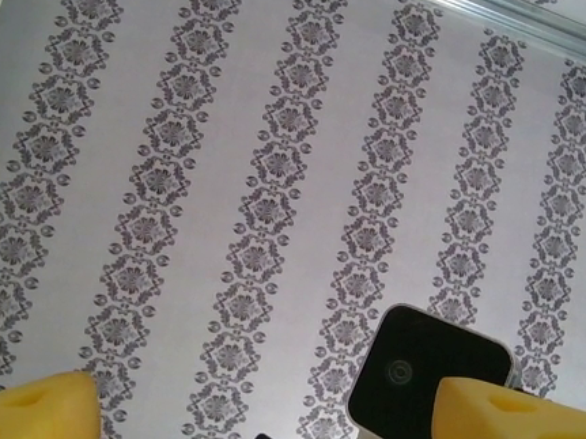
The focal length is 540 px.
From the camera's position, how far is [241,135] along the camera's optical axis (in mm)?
656

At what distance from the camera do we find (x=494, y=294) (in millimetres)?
737

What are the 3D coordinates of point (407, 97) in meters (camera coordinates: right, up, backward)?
(0.152, 0.164, -0.721)

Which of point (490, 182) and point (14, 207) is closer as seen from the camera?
point (14, 207)

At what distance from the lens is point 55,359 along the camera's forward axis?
0.577 meters

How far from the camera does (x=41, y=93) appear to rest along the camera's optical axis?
1.944 feet

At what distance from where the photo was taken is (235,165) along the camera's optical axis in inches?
25.64

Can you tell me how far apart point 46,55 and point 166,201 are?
0.219 metres

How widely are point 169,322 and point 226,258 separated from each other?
0.099 m

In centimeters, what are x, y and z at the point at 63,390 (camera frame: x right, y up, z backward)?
(-3.5, -2.6, -8.0)

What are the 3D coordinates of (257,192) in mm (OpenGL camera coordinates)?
(-44, 34, -656)

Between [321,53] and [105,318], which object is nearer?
[105,318]

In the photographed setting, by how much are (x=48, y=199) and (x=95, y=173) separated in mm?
60

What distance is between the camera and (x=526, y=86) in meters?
0.773

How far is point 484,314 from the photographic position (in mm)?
730

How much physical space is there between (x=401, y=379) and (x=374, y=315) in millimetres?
528

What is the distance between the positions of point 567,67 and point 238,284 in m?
0.575

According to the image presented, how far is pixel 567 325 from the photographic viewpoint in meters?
0.768

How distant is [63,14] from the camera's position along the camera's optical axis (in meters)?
0.605

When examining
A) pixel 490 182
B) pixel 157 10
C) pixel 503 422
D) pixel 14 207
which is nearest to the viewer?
pixel 503 422

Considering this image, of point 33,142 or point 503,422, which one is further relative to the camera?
point 33,142

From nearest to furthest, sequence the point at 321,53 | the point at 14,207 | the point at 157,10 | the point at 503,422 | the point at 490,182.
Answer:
the point at 503,422 < the point at 14,207 < the point at 157,10 < the point at 321,53 < the point at 490,182

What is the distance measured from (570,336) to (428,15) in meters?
0.487
